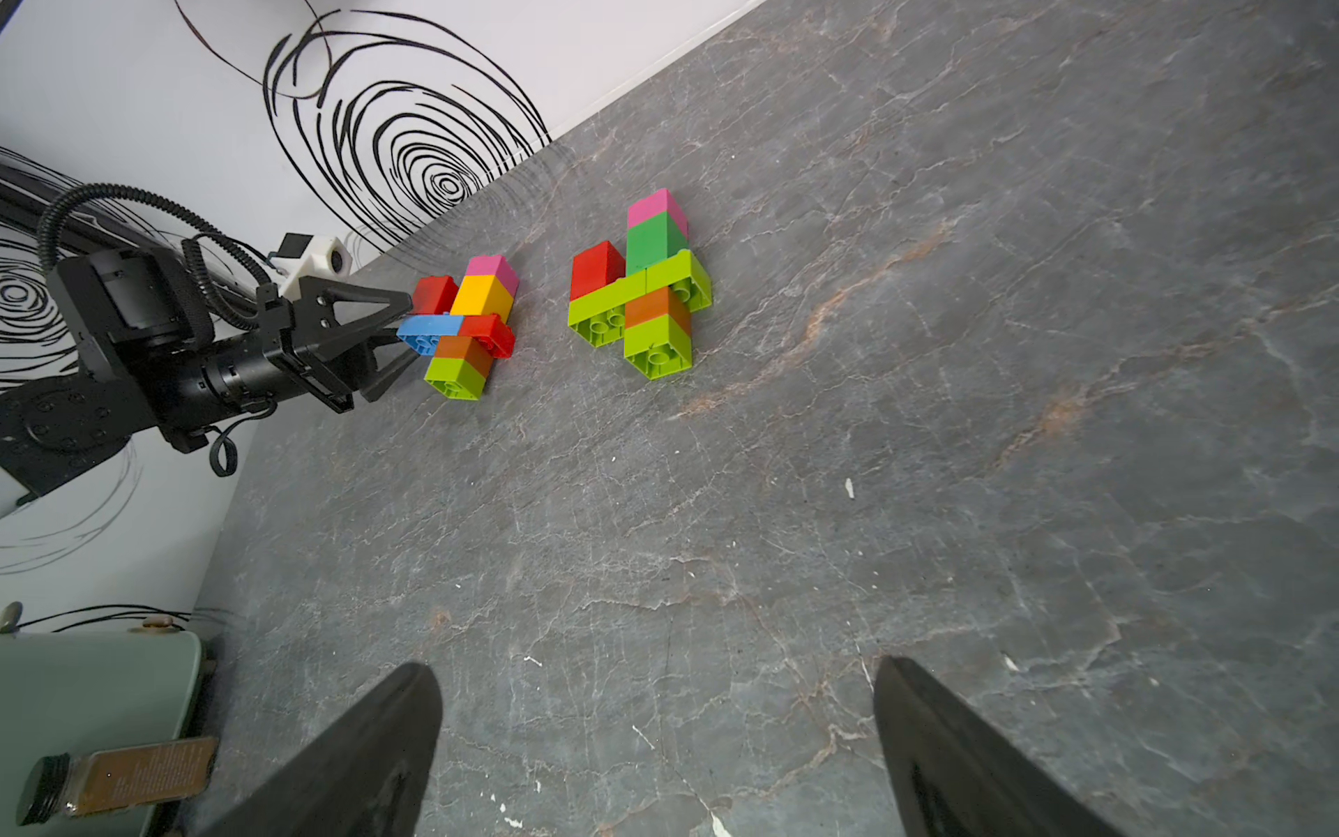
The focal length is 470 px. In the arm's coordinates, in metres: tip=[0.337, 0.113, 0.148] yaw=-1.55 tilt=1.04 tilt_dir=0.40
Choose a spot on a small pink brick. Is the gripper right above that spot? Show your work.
Small pink brick: at (485, 266)
Going straight down, the gripper lands at: (827, 678)
Offset right in the image ~ -0.237 m
Offset up in the image ~ 0.294 m
Image right, in the arm's axes = (cos(yaw), sin(yaw)) = (cos(-1.55), sin(-1.55)) = (0.021, -1.000)
Image up, in the arm's axes = (-sin(yaw), cos(yaw)) = (1.000, 0.021)
Move = offset right * image right + offset up * image up = -0.237 * (0.021, -1.000) + 0.294 * (1.000, 0.021) = (0.289, 0.243) m
Goal = tip + move = (0.337, 0.113) + (0.289, 0.243) = (0.626, 0.356) m
Distance to move = sqrt(0.289**2 + 0.243**2) = 0.378 m
Lined up (within 0.02 m)? 0.378 >= 0.02, so no
